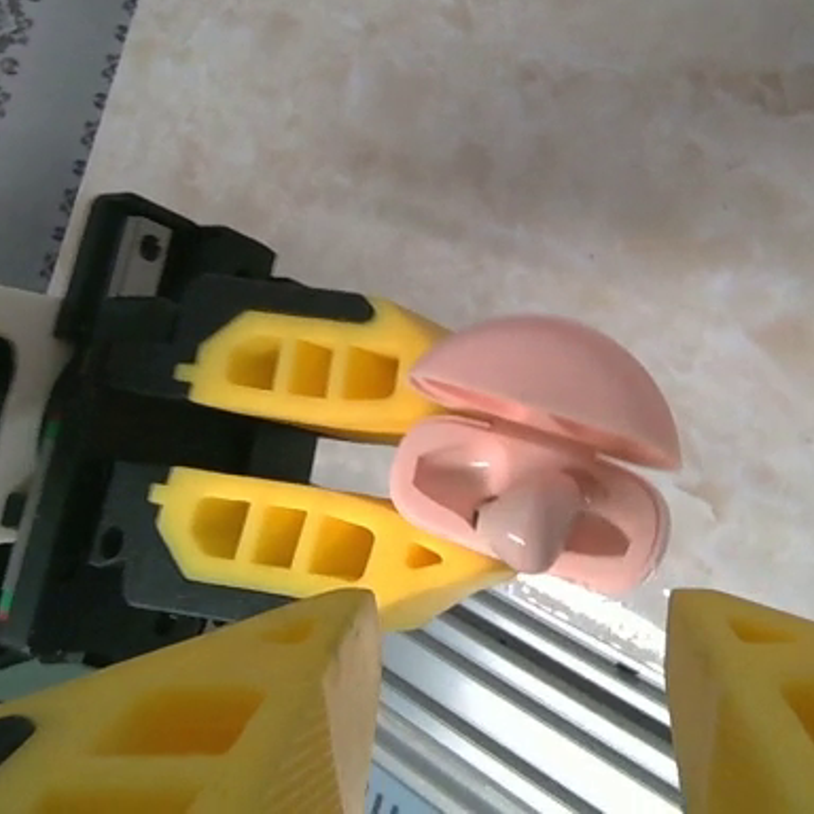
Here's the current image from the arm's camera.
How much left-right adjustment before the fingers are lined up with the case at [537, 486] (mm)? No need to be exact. The lateral move that lines the hand up with the case at [537, 486] is 3 millimeters to the right.
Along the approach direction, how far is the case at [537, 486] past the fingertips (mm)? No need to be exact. The gripper's remaining advance to be level with the case at [537, 486] is 40 millimeters.
